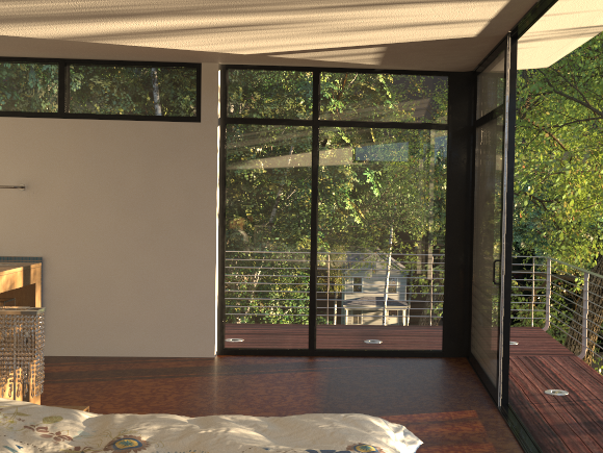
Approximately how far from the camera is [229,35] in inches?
194

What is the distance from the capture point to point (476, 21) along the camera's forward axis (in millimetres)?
5309

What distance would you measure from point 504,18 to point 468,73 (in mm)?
2546

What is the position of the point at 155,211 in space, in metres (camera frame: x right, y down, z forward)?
(-1.21, -0.12, 7.96)

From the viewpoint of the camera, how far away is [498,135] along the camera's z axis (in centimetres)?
629

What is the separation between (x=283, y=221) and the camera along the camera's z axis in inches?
315

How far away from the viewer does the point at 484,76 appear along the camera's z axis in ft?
23.2

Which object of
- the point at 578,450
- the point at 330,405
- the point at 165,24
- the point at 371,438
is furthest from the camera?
the point at 330,405

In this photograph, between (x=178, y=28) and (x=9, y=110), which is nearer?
(x=178, y=28)

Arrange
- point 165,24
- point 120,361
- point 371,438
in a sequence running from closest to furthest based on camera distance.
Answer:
1. point 371,438
2. point 165,24
3. point 120,361

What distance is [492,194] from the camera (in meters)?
6.54

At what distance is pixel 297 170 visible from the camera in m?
7.97

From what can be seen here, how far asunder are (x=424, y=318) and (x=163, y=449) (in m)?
5.11

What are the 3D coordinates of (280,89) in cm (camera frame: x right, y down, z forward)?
(-17, -117, 796)

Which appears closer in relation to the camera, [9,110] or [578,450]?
[578,450]

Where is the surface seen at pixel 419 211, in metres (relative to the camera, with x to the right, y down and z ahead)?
(1.02, -0.13, 7.92)

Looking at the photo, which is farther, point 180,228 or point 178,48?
point 180,228

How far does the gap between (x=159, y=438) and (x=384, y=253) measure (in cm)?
496

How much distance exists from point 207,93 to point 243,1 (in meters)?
3.81

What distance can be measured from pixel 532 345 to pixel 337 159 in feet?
8.52

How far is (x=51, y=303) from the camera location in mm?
8044

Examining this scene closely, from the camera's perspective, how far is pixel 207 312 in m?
7.97

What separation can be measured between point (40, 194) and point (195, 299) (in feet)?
5.06
